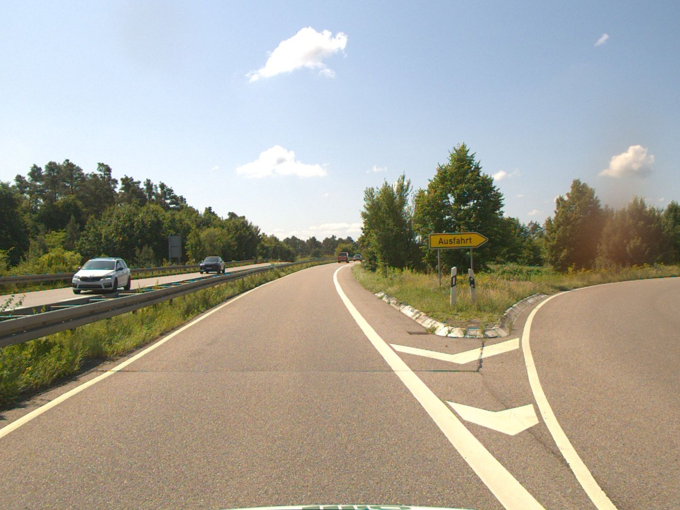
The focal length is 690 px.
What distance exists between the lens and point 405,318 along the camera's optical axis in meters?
17.1

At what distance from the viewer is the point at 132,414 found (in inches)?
269

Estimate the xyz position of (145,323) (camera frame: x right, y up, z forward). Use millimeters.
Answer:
(-3853, -1293, 13528)

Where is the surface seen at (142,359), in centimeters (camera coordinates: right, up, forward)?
(-312, -157, 1074)

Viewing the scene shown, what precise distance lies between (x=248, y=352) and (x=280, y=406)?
436 cm

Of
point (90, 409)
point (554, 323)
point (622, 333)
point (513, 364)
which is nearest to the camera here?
point (90, 409)

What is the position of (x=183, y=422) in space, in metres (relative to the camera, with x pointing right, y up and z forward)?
(-1.49, -1.52, 6.49)

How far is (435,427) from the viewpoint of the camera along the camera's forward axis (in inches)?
253

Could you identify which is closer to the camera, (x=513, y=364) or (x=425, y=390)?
(x=425, y=390)

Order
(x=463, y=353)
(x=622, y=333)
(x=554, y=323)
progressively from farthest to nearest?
1. (x=554, y=323)
2. (x=622, y=333)
3. (x=463, y=353)

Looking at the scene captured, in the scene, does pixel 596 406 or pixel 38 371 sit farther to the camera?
pixel 38 371

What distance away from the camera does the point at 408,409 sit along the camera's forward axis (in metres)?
7.06

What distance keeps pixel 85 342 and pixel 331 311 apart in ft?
31.9

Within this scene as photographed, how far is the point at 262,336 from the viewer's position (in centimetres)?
1377

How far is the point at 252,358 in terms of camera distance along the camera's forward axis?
10.8 metres

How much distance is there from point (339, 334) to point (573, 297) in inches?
574

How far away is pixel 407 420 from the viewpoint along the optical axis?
261 inches

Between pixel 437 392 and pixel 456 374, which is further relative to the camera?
pixel 456 374

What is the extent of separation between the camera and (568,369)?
9.76 m

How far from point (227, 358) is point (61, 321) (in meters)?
2.54

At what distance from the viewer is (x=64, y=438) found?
5849mm

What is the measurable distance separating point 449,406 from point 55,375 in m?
4.71

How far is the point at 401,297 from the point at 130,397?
48.5 feet
